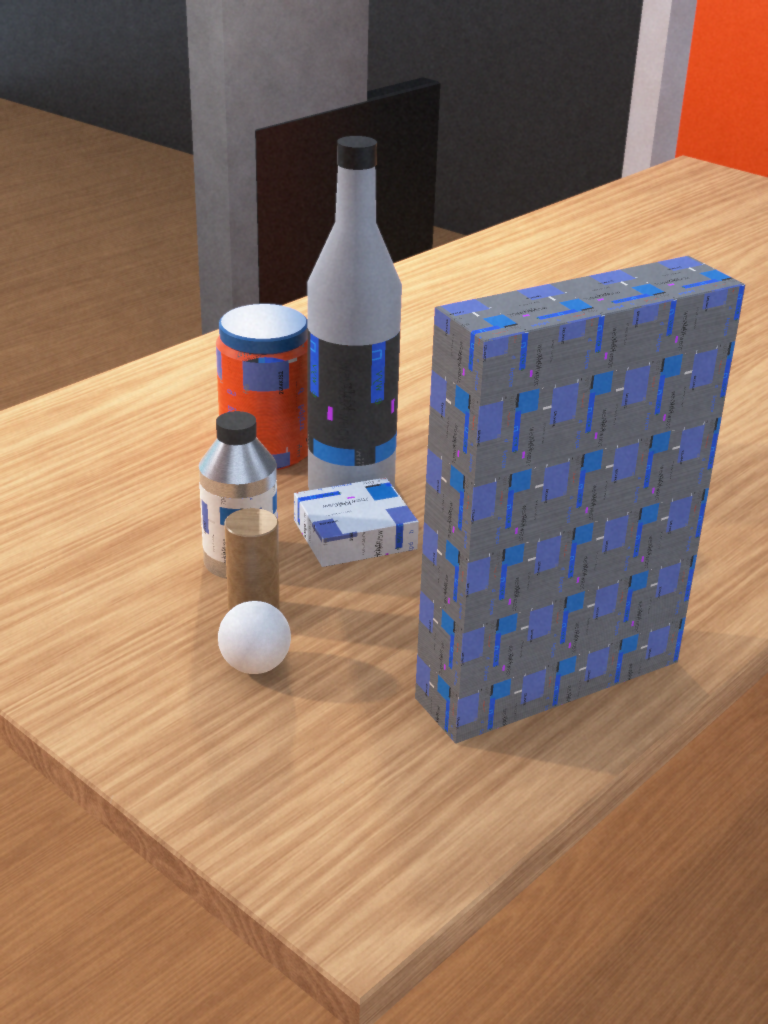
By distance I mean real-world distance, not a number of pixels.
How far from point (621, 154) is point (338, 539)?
3.07 metres

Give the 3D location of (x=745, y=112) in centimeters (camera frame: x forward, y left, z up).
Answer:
(205.9, -55.3, 61.1)

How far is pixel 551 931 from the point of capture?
191.8 centimetres

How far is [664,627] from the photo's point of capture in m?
0.94

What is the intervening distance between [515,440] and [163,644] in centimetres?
33.3

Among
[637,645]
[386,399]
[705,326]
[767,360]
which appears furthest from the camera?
[767,360]

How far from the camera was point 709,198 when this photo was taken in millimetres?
1862

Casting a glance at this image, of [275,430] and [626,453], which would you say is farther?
[275,430]

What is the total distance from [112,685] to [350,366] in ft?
1.05

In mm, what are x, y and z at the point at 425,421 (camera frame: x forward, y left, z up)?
(1280, -39, 86)

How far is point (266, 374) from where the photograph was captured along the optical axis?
1.14m

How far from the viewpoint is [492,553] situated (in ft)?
2.70

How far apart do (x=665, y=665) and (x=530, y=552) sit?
190 mm

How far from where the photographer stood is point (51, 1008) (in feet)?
5.86

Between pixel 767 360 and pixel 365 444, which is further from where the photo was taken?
pixel 767 360

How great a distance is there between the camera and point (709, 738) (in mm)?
2280

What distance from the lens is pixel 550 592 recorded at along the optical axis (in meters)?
0.87
